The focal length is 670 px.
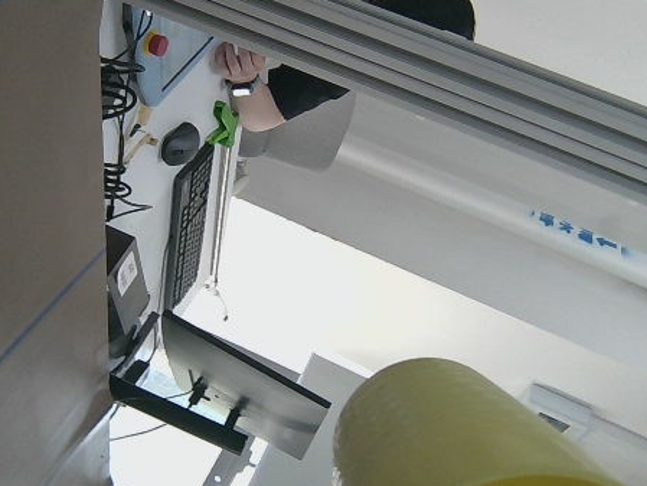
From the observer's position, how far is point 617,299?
251.0 cm

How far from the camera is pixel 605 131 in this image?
493mm

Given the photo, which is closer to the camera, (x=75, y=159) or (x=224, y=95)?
(x=75, y=159)

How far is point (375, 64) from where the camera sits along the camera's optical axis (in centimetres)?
51.1

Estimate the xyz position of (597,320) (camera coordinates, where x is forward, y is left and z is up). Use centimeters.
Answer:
(244.3, -97.7, -27.8)

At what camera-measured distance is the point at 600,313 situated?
2460 millimetres

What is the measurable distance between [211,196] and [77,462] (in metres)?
0.66

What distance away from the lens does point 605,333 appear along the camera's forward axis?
2.42 meters

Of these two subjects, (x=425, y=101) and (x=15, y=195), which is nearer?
(x=425, y=101)

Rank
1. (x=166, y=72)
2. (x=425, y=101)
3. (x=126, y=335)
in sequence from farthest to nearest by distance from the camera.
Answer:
(x=126, y=335) → (x=166, y=72) → (x=425, y=101)

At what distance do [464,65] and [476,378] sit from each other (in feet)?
1.07

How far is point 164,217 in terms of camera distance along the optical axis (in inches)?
51.78

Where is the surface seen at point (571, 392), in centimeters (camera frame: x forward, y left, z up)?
(258.2, -93.4, -56.6)

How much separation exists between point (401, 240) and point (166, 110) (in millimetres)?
1538

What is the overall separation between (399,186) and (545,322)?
73.0 centimetres

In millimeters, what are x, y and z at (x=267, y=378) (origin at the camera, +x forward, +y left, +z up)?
(1070, 90, -216)

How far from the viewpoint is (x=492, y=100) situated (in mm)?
495

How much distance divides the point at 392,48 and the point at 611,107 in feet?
0.53

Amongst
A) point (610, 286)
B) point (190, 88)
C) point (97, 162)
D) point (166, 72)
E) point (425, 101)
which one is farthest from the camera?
point (610, 286)

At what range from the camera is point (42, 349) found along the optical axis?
794 millimetres

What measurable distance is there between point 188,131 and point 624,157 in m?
0.83

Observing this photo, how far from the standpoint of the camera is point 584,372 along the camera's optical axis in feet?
8.11
